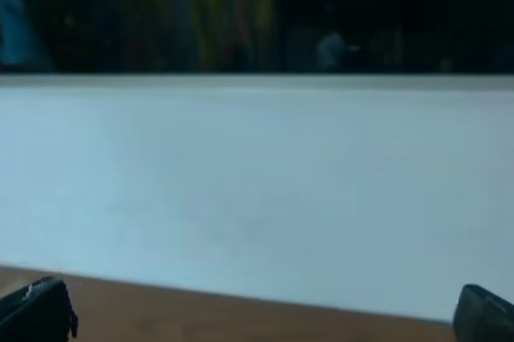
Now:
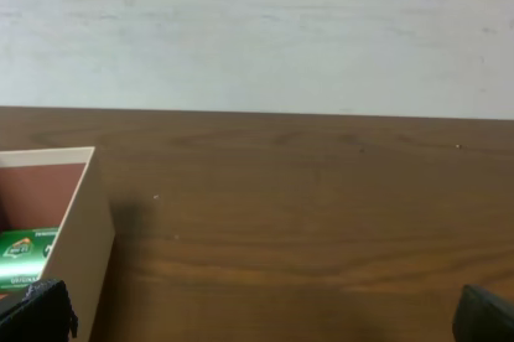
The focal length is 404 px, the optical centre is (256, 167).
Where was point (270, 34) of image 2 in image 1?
[340, 244]
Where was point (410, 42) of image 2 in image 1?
[470, 260]
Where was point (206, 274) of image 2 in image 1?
out of view
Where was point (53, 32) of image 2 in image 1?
[159, 229]
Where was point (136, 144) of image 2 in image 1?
[219, 340]
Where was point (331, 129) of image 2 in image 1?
[396, 336]
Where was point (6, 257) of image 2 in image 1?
out of view
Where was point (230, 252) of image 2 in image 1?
out of view
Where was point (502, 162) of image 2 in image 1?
out of view
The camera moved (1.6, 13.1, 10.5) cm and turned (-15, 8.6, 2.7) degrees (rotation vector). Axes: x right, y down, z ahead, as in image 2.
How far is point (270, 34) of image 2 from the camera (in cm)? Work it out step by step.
In image 1: (340, 244)
Lens distortion: small
Corrected for the turn = (340, 244) rotated by (15, -8.6, -2.7) degrees = (278, 134)
Disparity in y = 134 − 34 = 100 px
Pixels from centre = 134 − 167 = -33 px
Depth = (focal length × move down − pixels from centre × move ahead) ÷ disparity = (404 × 13.1 − (-33) × 10.5) ÷ 100 = (5292.4 − (-346.5)) ÷ 100 = 5638.9 ÷ 100 = 56.4 cm
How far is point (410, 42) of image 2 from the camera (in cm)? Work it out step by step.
In image 1: (470, 260)
Lens distortion: small
Corrected for the turn = (470, 260) rotated by (15, -8.6, -2.7) degrees = (395, 142)
Disparity in y = 142 − 42 = 100 px
Pixels from centre = 142 − 167 = -25 px
Depth = (focal length × move down − pixels from centre × move ahead) ÷ disparity = (404 × 13.1 − (-25) × 10.5) ÷ 100 = (5292.4 − (-262.5)) ÷ 100 = 5554.9 ÷ 100 = 55.5 cm
